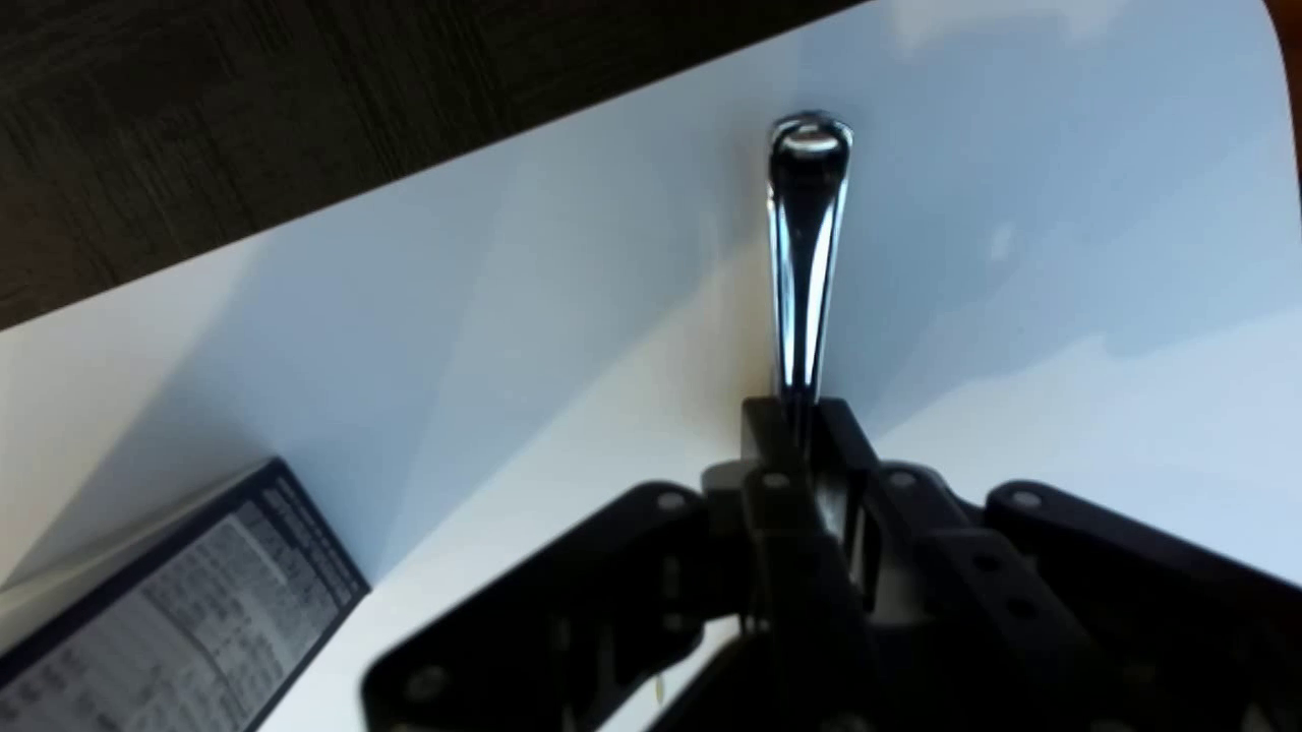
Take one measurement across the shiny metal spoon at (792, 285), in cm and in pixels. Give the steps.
True span ≈ 6.1 cm
Edges: (779, 397), (814, 111)
Span in pixels = √((814 − 779)² + (397 − 111)²) = 288 px
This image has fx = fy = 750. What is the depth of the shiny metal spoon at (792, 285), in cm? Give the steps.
Distance = focal length × true span ÷ span in pixels = 750 × 6.1 ÷ 288 = 15.9 cm
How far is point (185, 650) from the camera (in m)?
0.14
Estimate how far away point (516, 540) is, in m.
0.19
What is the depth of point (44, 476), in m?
0.20
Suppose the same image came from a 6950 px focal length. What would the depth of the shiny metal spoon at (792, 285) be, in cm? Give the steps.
Distance = focal length × true span ÷ span in pixels = 6950 × 6.1 ÷ 288 = 147.2 cm
